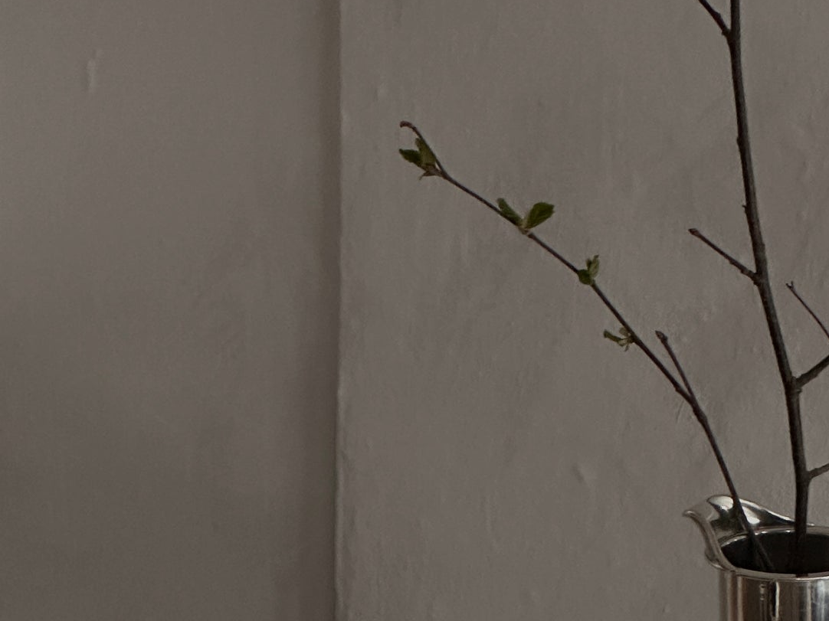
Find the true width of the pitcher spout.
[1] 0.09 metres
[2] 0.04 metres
2
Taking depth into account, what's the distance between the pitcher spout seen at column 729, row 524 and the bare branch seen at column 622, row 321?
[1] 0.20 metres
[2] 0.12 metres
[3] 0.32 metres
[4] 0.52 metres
2
